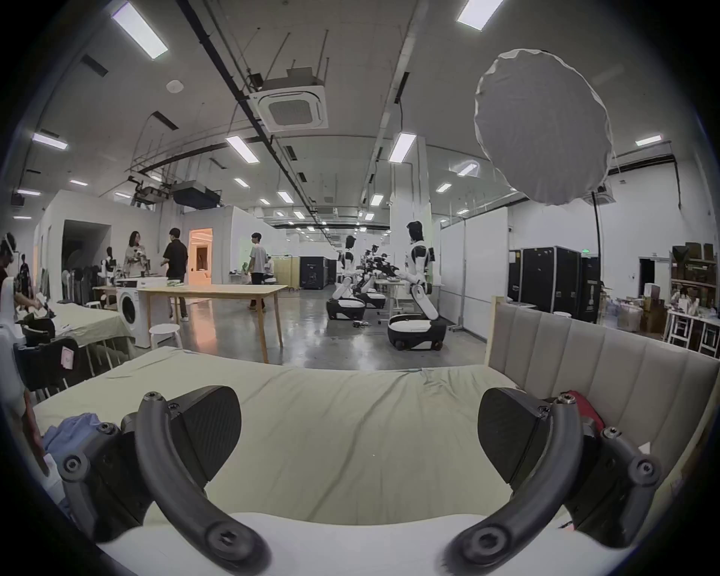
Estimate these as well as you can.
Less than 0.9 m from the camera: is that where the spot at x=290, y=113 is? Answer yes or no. no
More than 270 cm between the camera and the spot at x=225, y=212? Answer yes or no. yes
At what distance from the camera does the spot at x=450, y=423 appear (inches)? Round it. 22 in
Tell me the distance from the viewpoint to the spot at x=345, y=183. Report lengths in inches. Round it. 319 in
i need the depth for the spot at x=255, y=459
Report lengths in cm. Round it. 40 cm
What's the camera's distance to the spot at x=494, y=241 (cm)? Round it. 235 cm
